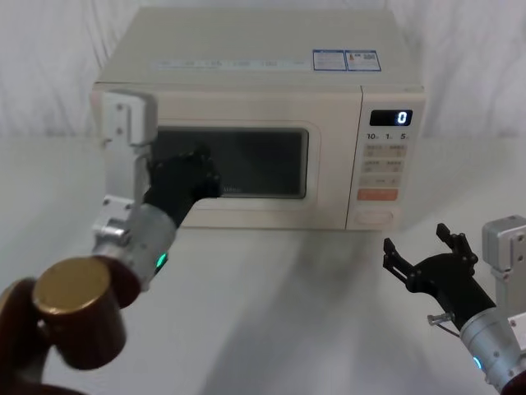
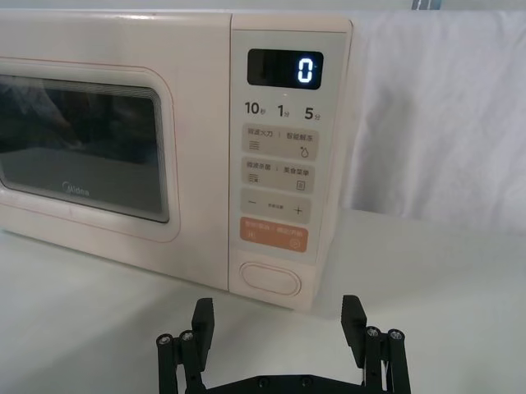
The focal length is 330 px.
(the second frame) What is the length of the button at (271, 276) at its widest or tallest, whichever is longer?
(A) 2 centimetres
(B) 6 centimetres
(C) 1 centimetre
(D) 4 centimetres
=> B
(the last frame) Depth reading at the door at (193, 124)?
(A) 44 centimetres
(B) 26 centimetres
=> B
